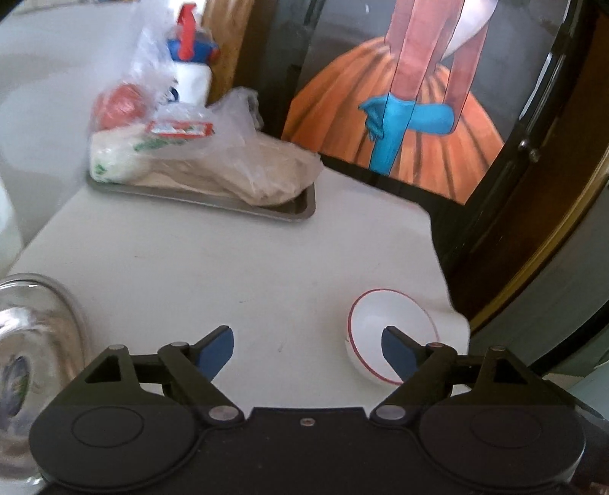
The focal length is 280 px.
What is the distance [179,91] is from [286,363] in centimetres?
35.7

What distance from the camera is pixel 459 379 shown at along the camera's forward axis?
0.275ft

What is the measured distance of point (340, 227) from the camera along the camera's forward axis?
0.360 metres

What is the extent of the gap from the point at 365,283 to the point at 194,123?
276 mm

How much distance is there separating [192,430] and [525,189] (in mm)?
993

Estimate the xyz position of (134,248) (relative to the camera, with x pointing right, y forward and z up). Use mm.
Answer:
(-170, 243, 14)

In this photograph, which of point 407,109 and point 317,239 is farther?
point 407,109

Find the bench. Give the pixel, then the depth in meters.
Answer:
(228,266), 0.265 meters

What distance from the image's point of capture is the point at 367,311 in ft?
0.810

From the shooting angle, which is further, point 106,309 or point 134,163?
point 134,163

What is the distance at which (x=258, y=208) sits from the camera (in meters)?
0.319

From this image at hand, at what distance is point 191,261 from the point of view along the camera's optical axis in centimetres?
25.6

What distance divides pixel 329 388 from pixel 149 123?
0.345 metres

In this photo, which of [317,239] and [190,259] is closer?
[190,259]

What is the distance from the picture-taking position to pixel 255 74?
55.6cm

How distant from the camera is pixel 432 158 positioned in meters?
0.708

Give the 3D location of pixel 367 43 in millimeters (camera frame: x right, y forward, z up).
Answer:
(138, 497, 502)

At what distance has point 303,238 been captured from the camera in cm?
32.4
